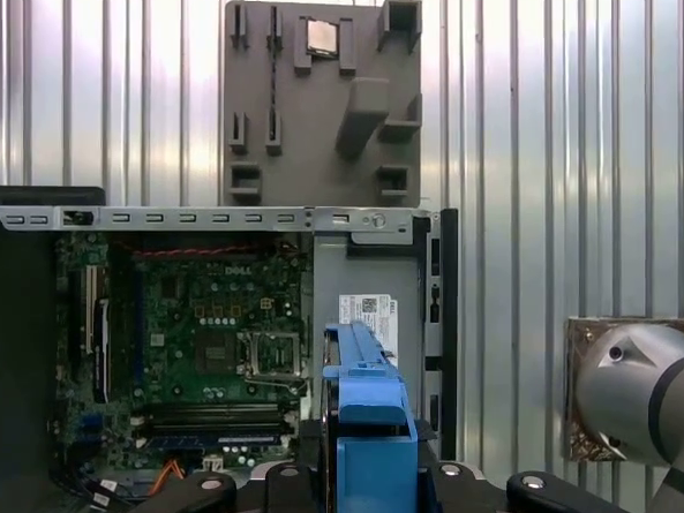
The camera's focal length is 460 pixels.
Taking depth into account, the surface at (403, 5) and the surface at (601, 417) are 0.469 m apart.
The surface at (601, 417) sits 0.474 m from the camera.
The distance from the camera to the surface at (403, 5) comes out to 0.459 m.
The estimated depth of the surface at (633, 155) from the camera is 0.524 m.
